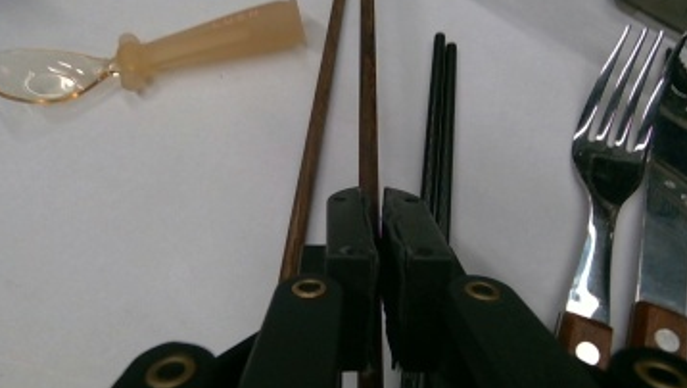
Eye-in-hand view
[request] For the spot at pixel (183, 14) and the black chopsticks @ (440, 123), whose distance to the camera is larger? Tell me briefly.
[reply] The more distant is the spot at pixel (183, 14).
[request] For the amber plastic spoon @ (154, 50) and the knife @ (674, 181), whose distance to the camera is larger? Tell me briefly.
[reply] The more distant is the amber plastic spoon.
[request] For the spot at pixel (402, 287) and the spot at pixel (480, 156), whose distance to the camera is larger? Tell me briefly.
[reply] The more distant is the spot at pixel (480, 156).
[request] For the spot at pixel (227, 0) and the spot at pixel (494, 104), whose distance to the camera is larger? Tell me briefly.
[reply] The more distant is the spot at pixel (227, 0).
